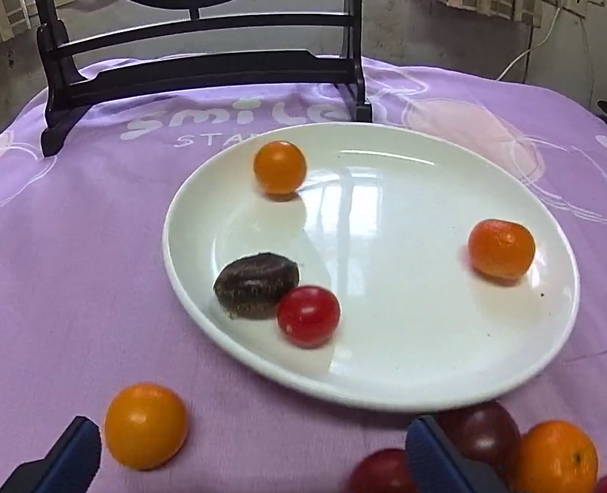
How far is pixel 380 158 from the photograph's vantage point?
1.058 ft

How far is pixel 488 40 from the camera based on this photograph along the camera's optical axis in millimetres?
954

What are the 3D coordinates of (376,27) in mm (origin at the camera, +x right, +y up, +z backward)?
(208, 594, -961)

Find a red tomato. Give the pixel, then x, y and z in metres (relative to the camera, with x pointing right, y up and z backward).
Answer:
(309, 315), at (0.003, -0.031, -0.182)

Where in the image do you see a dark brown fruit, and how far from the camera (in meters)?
(254, 285), 0.194 meters

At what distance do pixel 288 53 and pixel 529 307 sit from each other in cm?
35.7

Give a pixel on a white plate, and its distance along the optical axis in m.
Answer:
(422,366), 0.188 m

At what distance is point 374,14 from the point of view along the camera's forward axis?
3.073 ft

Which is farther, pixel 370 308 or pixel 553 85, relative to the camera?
pixel 553 85

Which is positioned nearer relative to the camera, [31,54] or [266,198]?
[266,198]

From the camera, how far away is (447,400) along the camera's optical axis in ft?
0.465

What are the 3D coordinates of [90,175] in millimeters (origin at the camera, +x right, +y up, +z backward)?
(-184, 69, -317)

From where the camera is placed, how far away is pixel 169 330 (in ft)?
0.671

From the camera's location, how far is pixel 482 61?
1002mm

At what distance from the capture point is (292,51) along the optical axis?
0.419 meters

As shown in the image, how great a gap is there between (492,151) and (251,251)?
283 mm

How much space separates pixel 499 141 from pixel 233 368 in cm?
36.6

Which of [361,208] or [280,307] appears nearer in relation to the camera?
[280,307]

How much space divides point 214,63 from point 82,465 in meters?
0.431

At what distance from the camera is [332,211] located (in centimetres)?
28.0

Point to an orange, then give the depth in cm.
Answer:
(146, 425), 13.8 cm
